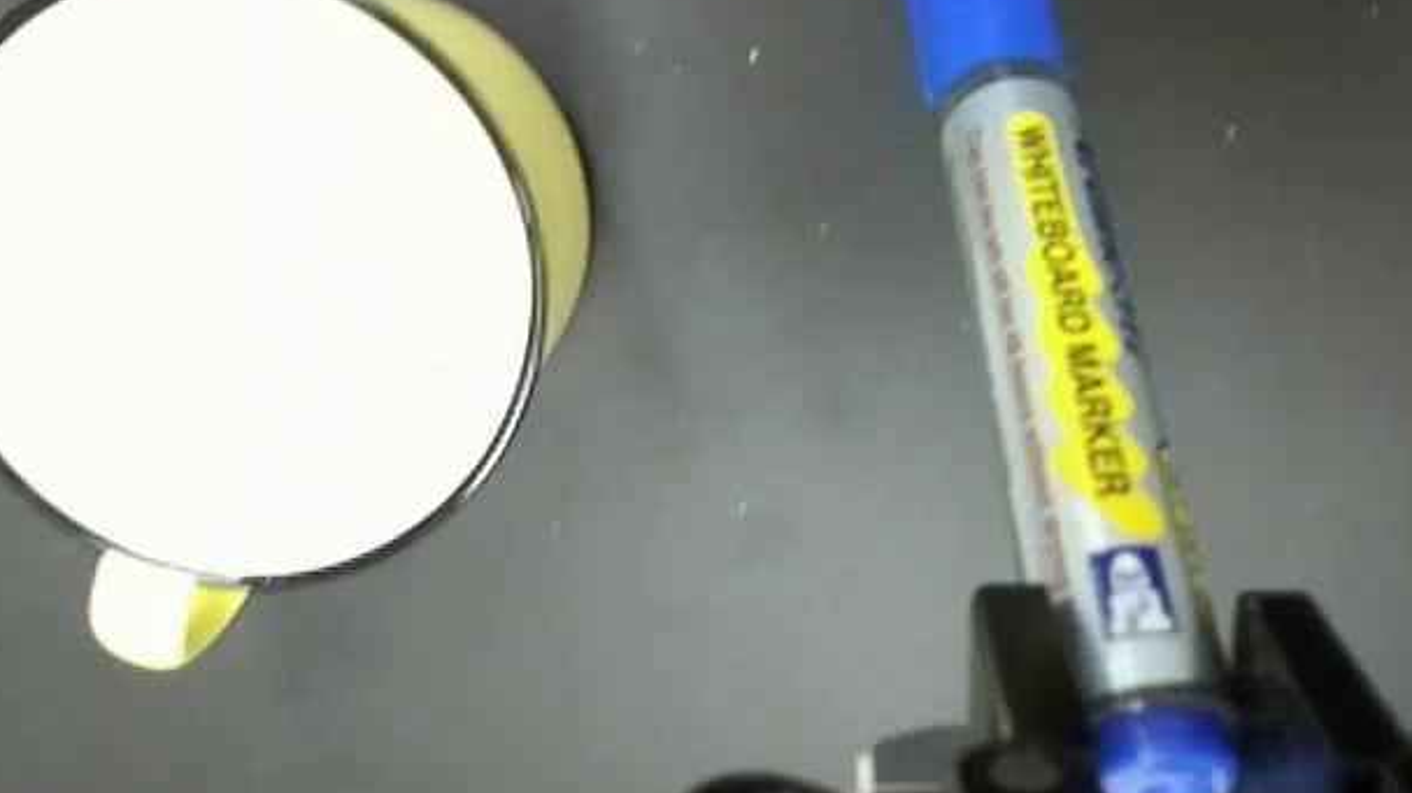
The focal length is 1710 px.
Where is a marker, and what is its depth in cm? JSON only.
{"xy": [1103, 529], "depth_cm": 17.0}
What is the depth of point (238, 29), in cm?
24.6
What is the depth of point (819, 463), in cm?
35.5
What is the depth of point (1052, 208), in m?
0.193
